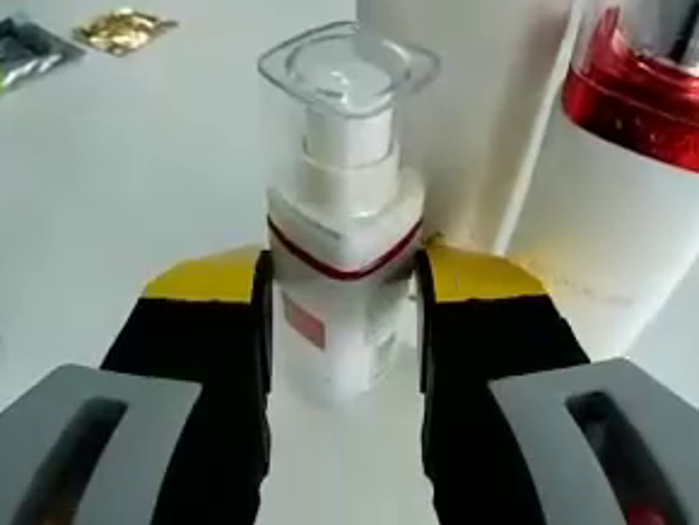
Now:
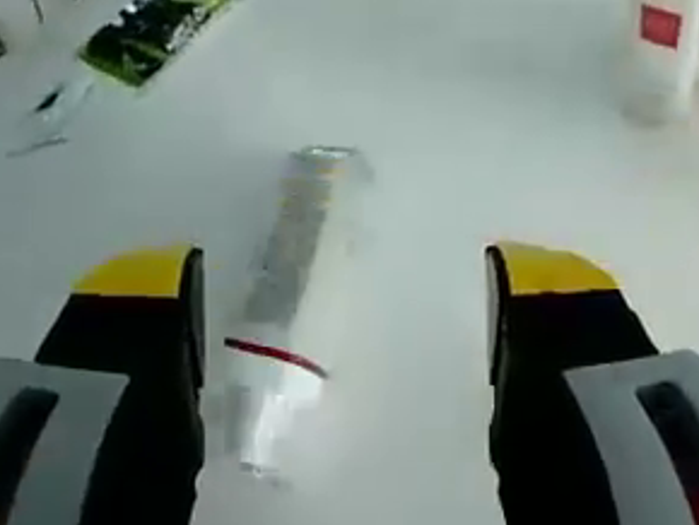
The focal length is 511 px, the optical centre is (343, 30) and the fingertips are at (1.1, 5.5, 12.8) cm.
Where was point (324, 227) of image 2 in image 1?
out of view
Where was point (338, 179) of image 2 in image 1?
out of view
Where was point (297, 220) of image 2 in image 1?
out of view
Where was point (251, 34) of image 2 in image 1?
[5, 131]
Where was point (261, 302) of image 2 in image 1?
out of view
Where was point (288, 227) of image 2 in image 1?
out of view
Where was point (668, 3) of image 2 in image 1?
[311, 307]
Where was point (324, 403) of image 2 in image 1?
out of view
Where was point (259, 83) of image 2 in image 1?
out of view
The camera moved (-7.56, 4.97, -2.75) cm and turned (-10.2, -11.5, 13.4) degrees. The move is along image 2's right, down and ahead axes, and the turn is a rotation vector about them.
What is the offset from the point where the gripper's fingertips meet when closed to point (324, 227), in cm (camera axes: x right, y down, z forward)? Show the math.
Match in image 1: out of view, so can't triangulate
Depth by eye ≈ 16.1 cm
Right of the camera ≈ -0.7 cm
Down from the camera ≈ 6.6 cm
From the fingertips = (right, down, depth) − fingertips = (-0.7, 6.6, 16.1) − (1.1, 5.5, 12.8) = (-1.8, 1.1, 3.3) cm
Between the fingers? no
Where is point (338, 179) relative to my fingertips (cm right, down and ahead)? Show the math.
Match in image 1: out of view, so can't triangulate
Depth by eye ≈ 17.9 cm
Right of the camera ≈ -0.2 cm
Down from the camera ≈ 5.4 cm
From the fingertips = (right, down, depth) − fingertips = (-0.2, 5.4, 17.9) − (1.1, 5.5, 12.8) = (-1.3, -0.1, 5.1) cm
Between the fingers? no
